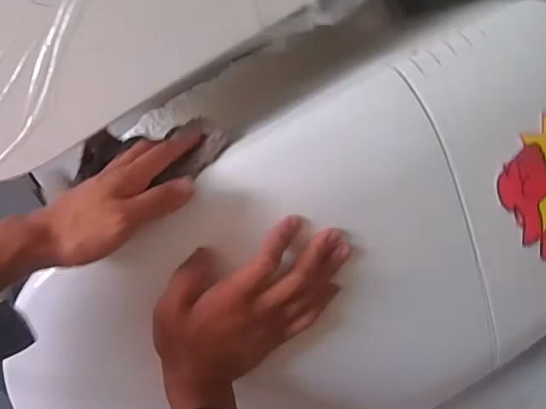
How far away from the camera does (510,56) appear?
43.0 cm

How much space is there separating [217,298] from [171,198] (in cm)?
8.7

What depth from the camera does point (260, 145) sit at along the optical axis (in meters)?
0.437

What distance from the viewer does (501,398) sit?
0.665 m

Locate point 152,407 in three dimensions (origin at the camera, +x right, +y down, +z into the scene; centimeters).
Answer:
(-11.5, 20.7, 48.9)

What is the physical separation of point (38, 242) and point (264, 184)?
194mm

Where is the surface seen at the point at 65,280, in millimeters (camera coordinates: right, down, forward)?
(-184, 70, 438)

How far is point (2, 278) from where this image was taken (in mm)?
322

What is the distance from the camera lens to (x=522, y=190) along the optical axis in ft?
1.513

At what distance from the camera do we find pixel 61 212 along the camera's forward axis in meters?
0.348

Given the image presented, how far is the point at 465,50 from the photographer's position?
1.418 feet

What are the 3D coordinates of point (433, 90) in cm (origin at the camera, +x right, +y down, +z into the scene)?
(14.3, -9.7, 43.4)

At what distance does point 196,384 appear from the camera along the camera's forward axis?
0.416 meters

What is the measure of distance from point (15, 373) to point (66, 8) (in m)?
0.357

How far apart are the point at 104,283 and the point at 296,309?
6.74 inches

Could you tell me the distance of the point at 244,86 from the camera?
79.0 centimetres
